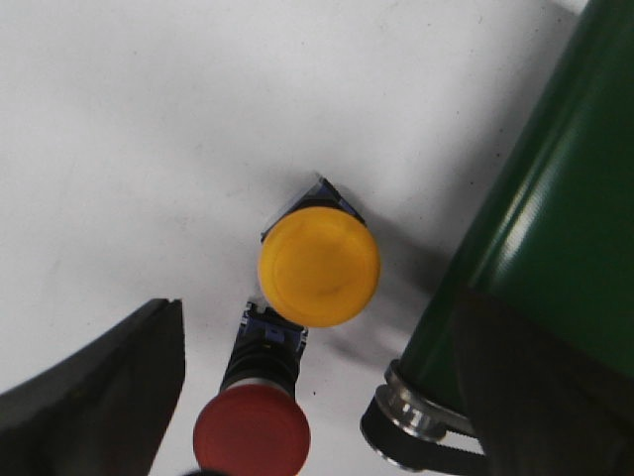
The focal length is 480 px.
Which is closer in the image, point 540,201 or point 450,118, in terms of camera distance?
point 540,201

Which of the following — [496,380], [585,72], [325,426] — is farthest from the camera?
[325,426]

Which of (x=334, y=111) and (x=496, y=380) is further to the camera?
(x=334, y=111)

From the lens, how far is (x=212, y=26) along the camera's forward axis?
0.21 meters

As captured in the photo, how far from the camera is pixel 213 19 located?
0.682 ft

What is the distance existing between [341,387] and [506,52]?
0.568 feet

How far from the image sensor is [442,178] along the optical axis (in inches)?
8.79

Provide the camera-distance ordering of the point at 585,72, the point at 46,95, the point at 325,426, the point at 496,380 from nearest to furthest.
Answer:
the point at 496,380 → the point at 585,72 → the point at 46,95 → the point at 325,426

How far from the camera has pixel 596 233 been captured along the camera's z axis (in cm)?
15.6

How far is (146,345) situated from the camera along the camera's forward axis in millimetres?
96

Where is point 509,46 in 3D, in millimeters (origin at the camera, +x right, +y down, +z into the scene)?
(84, -74, 214)

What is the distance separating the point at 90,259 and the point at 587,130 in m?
0.21

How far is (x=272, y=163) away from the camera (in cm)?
21.9

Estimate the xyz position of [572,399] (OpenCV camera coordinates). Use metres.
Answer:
(0.038, 0.027, 0.073)

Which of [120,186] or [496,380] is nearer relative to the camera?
[496,380]

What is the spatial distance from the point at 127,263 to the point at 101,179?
3.9 cm

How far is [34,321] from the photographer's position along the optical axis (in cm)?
22.8

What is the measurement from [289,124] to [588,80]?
11.6 cm

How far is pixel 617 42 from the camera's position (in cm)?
14.7

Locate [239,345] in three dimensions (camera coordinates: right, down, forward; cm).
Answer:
(-3.2, 5.3, 20.0)

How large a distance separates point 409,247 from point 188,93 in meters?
0.12

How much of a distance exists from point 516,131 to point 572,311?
0.09 meters

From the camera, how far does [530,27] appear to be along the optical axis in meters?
0.21
